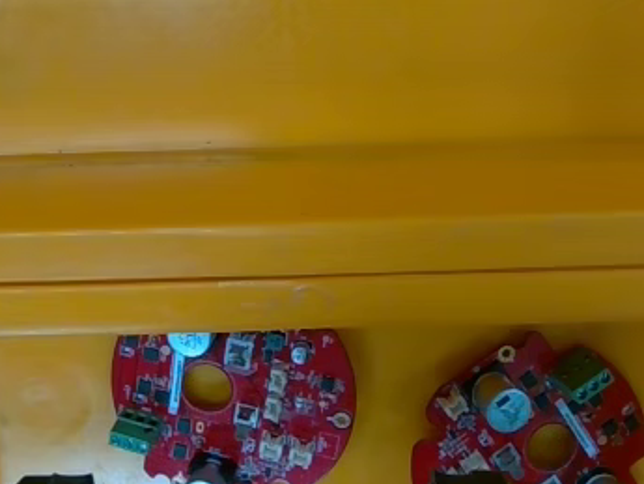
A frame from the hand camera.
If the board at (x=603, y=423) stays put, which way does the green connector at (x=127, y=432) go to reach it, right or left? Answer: right
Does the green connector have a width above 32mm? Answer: No
